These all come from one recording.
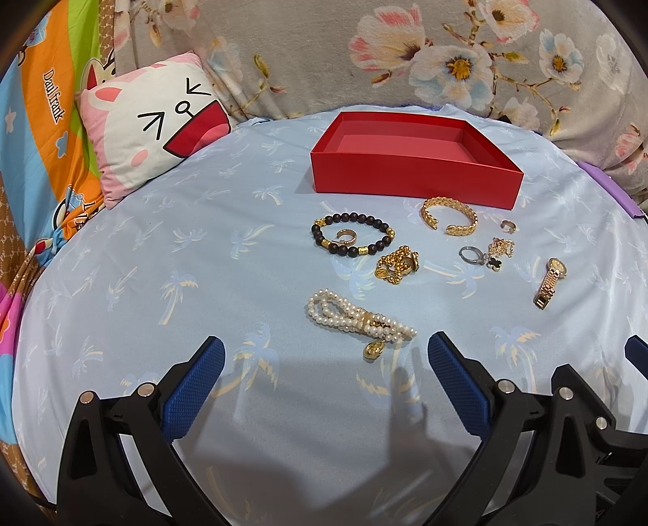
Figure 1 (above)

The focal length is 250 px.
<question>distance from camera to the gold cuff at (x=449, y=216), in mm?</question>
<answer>228</answer>
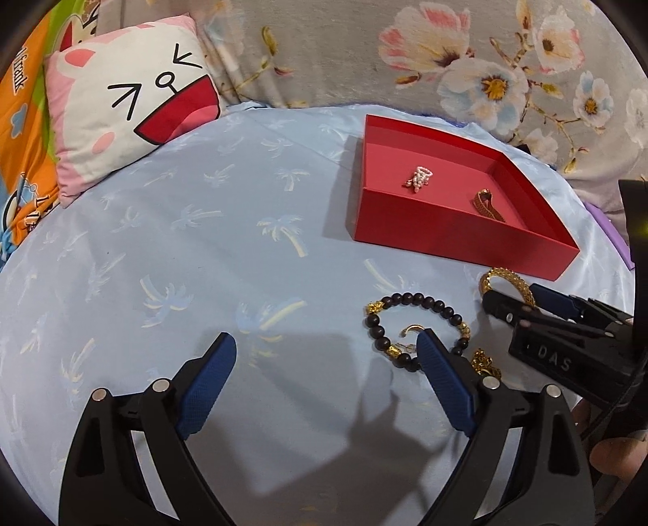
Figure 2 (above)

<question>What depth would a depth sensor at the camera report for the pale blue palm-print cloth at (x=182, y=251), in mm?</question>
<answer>179</answer>
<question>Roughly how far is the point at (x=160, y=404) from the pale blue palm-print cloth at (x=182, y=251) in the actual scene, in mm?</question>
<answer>150</answer>
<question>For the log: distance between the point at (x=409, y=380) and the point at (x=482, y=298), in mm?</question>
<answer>98</answer>
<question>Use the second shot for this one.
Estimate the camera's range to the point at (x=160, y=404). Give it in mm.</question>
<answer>54</answer>
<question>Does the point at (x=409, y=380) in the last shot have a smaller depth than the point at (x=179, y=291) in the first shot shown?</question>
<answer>yes</answer>
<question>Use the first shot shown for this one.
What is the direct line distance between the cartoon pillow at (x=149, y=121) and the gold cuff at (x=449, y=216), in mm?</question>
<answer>563</answer>
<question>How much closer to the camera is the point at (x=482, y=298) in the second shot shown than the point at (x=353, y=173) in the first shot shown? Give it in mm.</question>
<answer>81</answer>
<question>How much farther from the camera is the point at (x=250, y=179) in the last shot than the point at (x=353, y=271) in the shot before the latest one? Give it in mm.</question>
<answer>73</answer>
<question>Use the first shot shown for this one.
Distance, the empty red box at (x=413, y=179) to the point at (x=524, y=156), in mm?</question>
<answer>331</answer>
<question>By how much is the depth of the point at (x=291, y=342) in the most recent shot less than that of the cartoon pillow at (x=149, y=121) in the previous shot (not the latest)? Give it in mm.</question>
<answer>221</answer>
